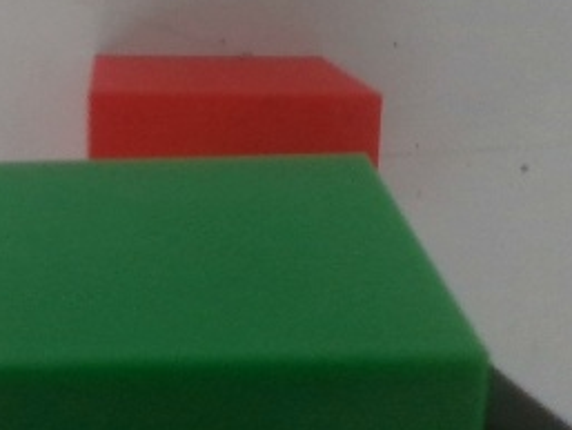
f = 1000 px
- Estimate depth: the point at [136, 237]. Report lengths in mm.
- 112 millimeters.
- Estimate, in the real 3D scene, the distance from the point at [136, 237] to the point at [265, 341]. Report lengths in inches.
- 1.0 inches.
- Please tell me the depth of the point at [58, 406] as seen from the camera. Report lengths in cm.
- 8.8 centimeters.
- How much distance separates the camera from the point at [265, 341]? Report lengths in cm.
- 9.2 centimeters.
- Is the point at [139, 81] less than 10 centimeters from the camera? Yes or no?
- No.
